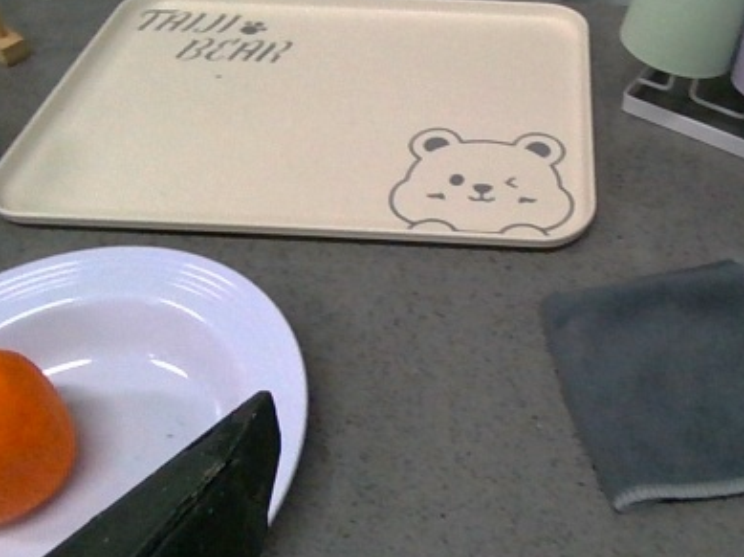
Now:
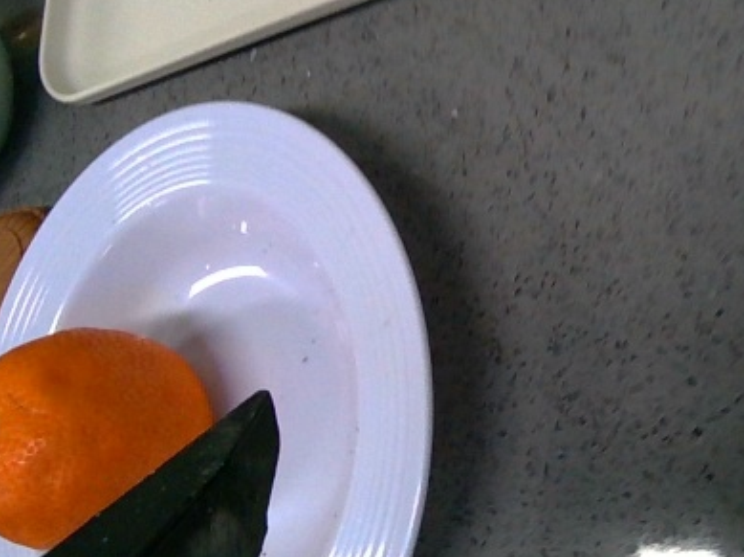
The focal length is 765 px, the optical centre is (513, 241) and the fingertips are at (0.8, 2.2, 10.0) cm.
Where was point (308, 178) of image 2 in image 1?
[239, 312]
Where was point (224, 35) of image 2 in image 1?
[165, 218]
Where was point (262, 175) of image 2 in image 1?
[200, 302]
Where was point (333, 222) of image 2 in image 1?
[252, 341]
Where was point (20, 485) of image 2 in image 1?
out of view
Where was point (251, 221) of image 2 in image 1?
[166, 332]
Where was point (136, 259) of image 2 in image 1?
[44, 335]
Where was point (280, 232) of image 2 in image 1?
[190, 344]
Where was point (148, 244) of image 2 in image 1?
[61, 327]
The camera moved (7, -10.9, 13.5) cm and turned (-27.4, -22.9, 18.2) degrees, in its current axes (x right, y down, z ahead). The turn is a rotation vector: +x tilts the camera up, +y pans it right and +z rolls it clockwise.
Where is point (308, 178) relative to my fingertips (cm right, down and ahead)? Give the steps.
Same point in image 1: (239, 312)
Lens distortion: small
Corrected for the turn = (239, 312) rotated by (27.4, 22.9, -18.2) degrees = (526, -26)
Shift in x = 526 - 308 = 218 px
Pixels from centre = 526 - 513 = 13 px
Depth = (focal length · move right - pixels from centre · move ahead) / shift = (765 · 7 - 13 · 13.5) / 218 = (5355 - 175.5) / 218 = 5179.5 / 218 = 23.8 cm
Right of the camera = (x - centre x) · depth / focal length = (308 - 513) · 23.8 / 765 = -6.4 cm
Down from the camera = (y - centre y) · depth / focal length = (178 - 241) · 23.8 / 765 = -2.0 cm
From the fingertips = (right, down, depth) - fingertips = (-6.4, -2.0, 23.8) - (0.8, 2.2, 10.0) = (-7.2, -4.2, 13.8) cm
Is that point where the fingertips would close? no
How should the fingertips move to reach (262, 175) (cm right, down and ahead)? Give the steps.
Same point in image 1: (200, 302)
Lens distortion: small
Corrected for the turn = (200, 302) rotated by (27.4, 22.9, -18.2) degrees = (489, -22)
Shift in x = 489 - 262 = 227 px
Pixels from centre = 489 - 513 = -24 px
Depth = (focal length · move right - pixels from centre · move ahead) / shift = (765 · 7 - (-24) · 13.5) / 227 = (5355 - (-324)) / 227 = 5679 / 227 = 25.0 cm
Right of the camera = (x - centre x) · depth / focal length = (262 - 513) · 25.0 / 765 = -8.2 cm
Down from the camera = (y - centre y) · depth / focal length = (175 - 241) · 25.0 / 765 = -2.2 cm
From the fingertips = (right, down, depth) - fingertips = (-8.2, -2.2, 25.0) - (0.8, 2.2, 10.0) = (-9.0, -4.4, 15.0) cm
Is that point where the fingertips would close? no
